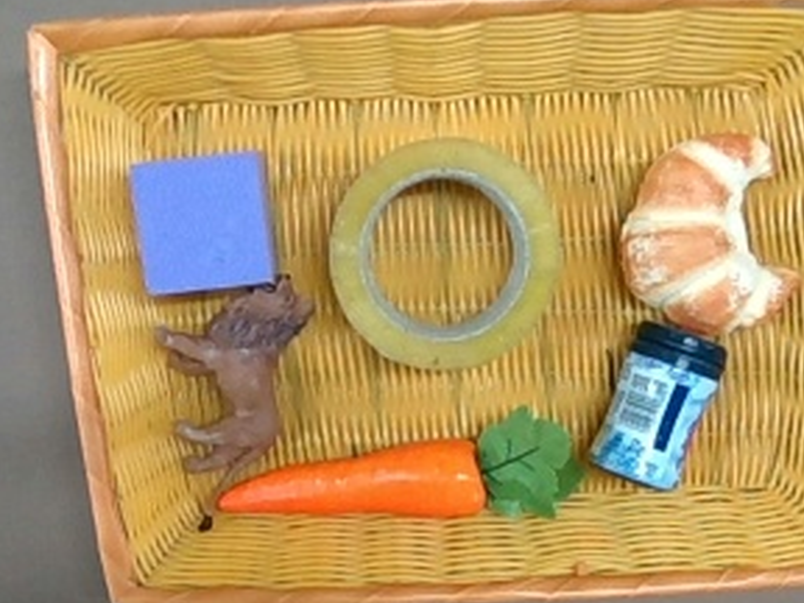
(1) Along a one-metre shelf, which could you line up more of, end to end: the yellow basket near (573, 79) or the tape? Return JSON.
Solution: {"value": "the tape"}
(2) Would the yellow basket near (573, 79) slide through a gap that the tape only barely fits through? Return JSON.
Solution: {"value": "no"}
(3) Cropping away the half of the image with the part of the yellow basket near (573, 79), which half would be kept, right or left? Return JSON.
Solution: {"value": "left"}
(4) Sorting detections by x descending, would the yellow basket near (573, 79) come before or after an object sitting exactly at the image centre? Return JSON.
Solution: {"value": "before"}
